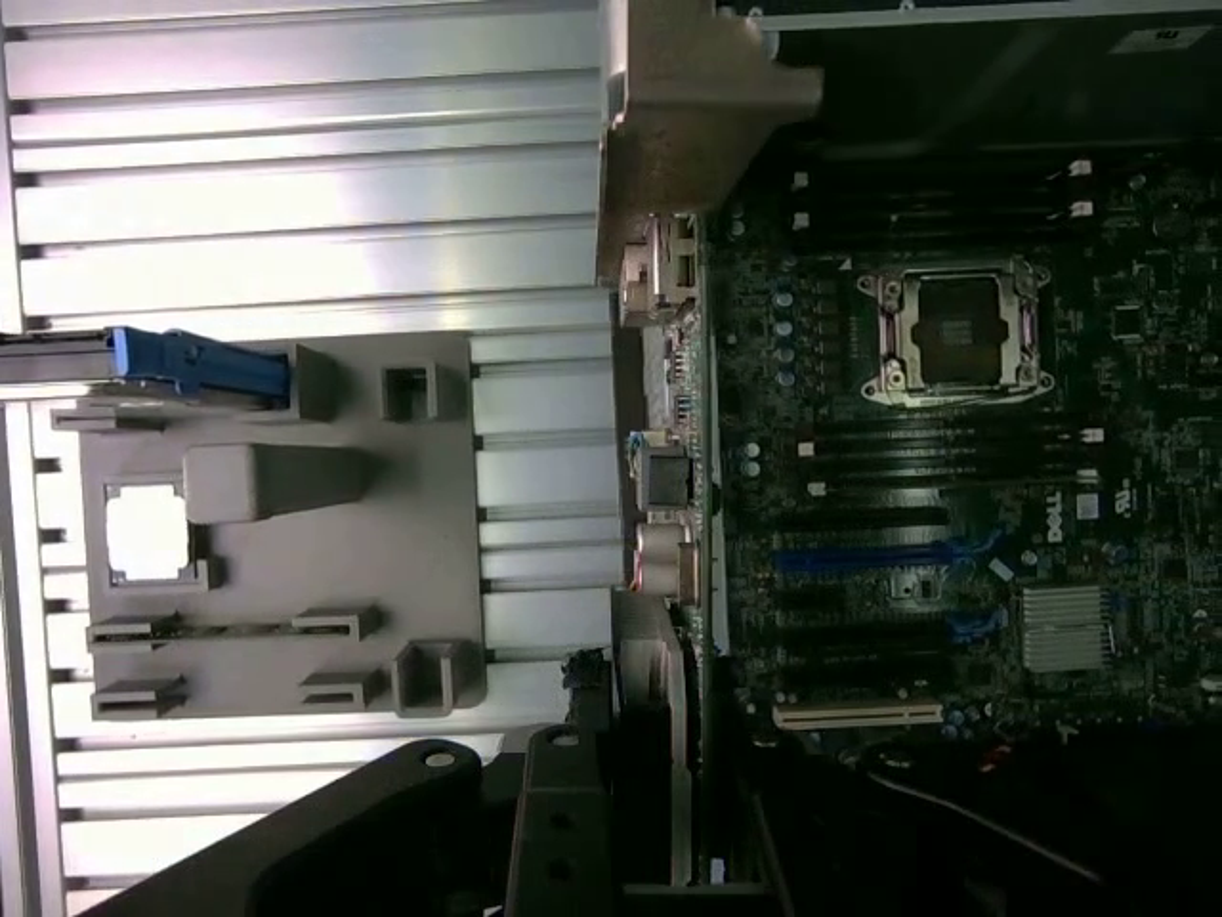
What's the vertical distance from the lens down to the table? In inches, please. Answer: 16.2 inches
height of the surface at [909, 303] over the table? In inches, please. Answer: 0.6 inches
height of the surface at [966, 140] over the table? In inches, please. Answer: 1.1 inches
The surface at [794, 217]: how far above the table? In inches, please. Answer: 1.3 inches
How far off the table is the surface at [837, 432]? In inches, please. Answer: 0.6 inches
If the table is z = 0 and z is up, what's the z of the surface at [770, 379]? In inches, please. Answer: 0.6 inches
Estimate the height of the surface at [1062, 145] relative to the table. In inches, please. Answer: 0.7 inches
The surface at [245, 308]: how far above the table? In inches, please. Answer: 0.0 inches
